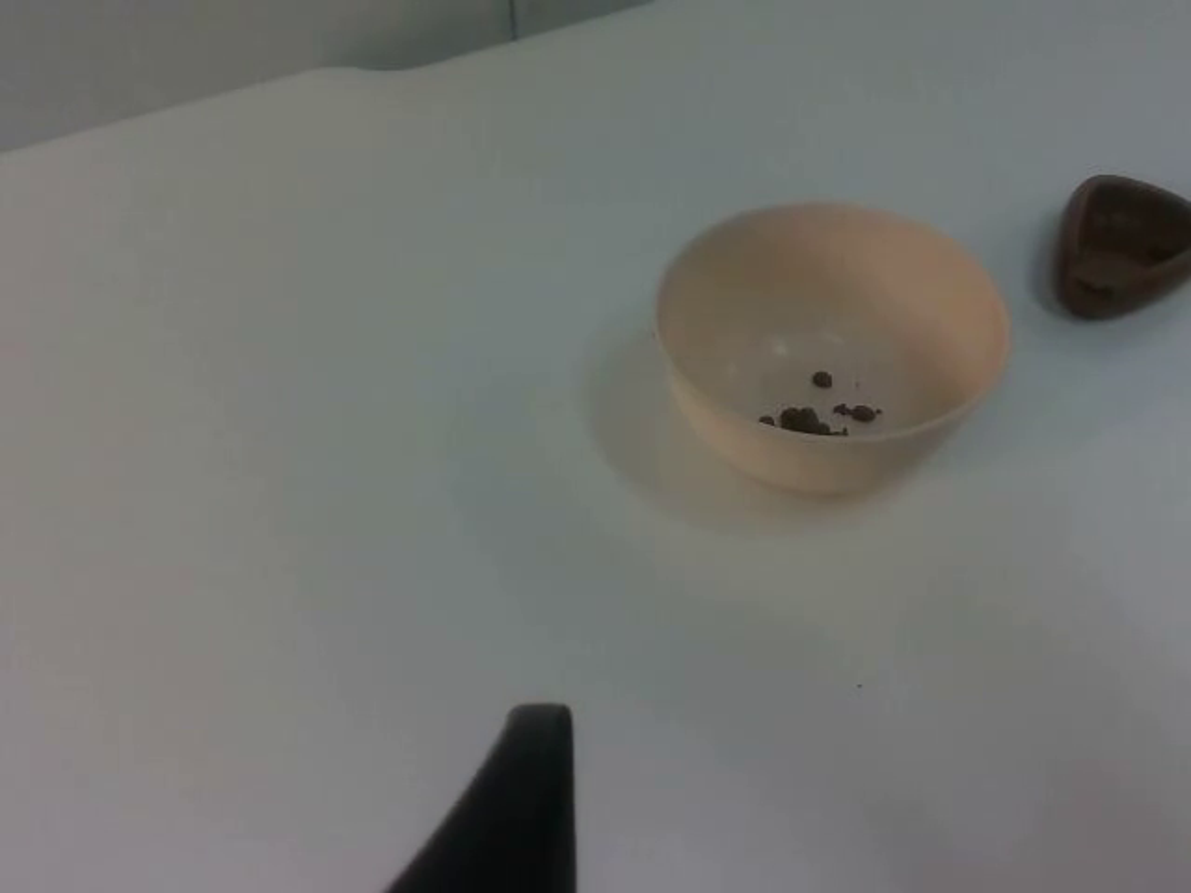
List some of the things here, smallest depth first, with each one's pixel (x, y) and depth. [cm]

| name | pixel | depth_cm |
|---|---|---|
| beige plastic bowl | [881, 322] | 53.7 |
| dark brown bowl | [1124, 242] | 59.2 |

